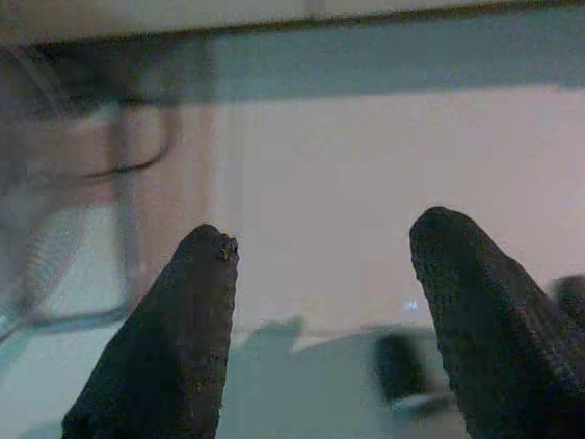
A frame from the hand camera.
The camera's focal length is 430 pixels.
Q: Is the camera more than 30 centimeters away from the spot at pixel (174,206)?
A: yes
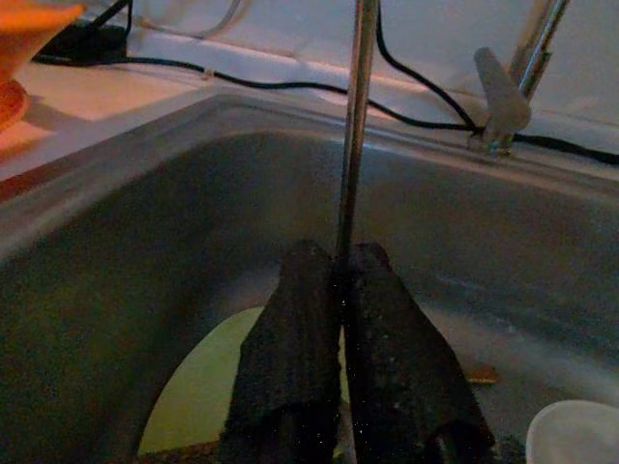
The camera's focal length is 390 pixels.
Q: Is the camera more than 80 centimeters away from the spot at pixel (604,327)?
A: no
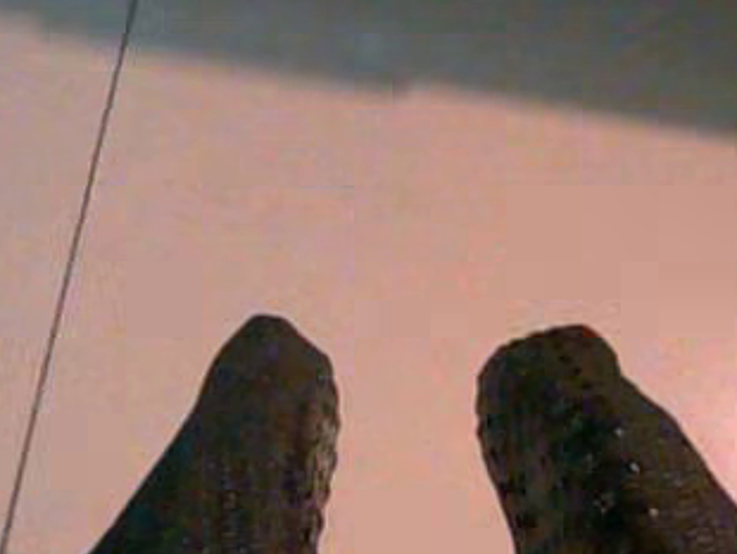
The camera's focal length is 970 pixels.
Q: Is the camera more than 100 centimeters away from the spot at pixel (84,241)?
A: no
